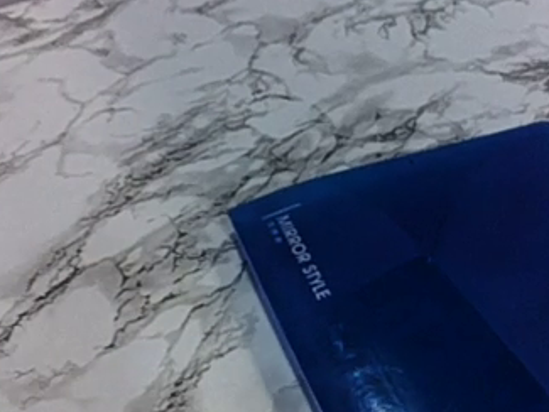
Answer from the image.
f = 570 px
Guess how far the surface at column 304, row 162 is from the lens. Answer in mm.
It's about 359 millimeters away.

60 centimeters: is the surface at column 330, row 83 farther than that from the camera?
no

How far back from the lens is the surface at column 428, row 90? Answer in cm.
It's 40.4 centimeters away.

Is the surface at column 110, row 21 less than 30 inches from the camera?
yes

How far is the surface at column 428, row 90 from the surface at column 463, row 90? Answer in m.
It's about 0.028 meters.

